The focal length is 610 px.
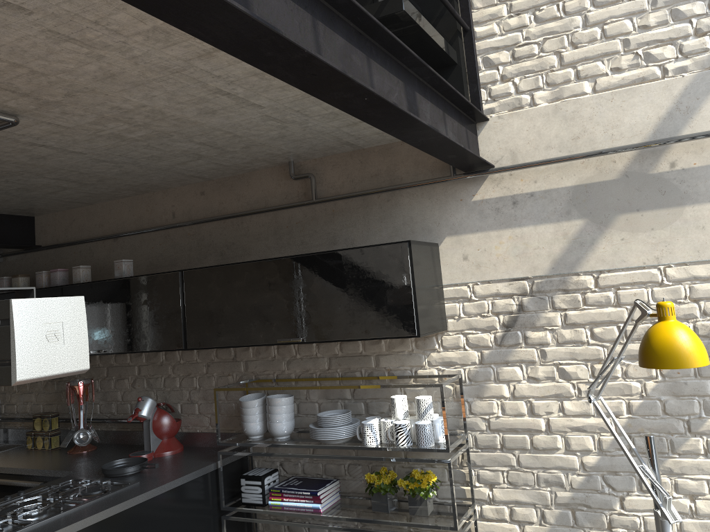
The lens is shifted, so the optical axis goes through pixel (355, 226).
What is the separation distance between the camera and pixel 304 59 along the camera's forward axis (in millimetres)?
1410

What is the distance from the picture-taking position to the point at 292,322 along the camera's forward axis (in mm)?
2907

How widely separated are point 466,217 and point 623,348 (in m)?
1.02

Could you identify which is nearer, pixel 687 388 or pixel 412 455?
pixel 687 388

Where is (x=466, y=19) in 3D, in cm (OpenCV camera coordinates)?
(54, -100, 297)

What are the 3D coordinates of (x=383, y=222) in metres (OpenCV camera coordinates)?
(0.15, -0.02, 3.15)

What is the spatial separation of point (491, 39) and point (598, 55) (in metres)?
0.50

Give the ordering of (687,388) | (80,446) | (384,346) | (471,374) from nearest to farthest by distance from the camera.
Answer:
(687,388)
(471,374)
(384,346)
(80,446)

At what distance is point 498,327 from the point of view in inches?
112

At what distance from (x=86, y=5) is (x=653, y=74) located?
224 centimetres

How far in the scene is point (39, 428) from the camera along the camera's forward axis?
3.91 metres

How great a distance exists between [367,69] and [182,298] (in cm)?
188

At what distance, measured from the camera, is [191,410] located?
3622 mm

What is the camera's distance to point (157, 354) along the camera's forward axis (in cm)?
377

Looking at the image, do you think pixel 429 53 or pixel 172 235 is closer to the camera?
pixel 429 53

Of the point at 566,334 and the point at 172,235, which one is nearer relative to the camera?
the point at 566,334

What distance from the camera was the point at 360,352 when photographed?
3166mm

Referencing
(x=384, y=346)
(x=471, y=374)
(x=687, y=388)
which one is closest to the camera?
(x=687, y=388)

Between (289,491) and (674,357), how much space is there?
1.94 m

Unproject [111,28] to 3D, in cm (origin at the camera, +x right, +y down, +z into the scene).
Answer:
(-65, -53, 164)

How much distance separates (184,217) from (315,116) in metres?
1.49

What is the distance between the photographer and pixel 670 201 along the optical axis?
8.43ft

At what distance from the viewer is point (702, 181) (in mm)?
2521
